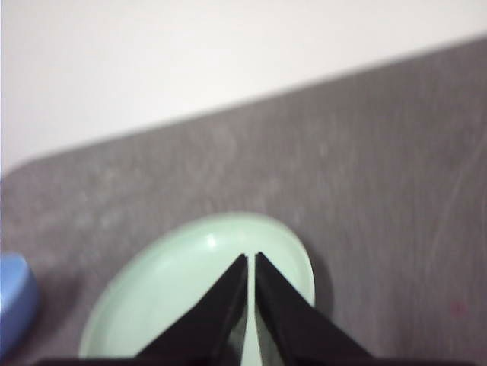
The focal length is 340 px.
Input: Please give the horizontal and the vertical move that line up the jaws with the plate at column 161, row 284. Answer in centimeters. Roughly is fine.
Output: Left 9 centimetres and down 14 centimetres
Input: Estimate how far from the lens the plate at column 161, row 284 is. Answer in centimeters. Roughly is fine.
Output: Around 34 centimetres
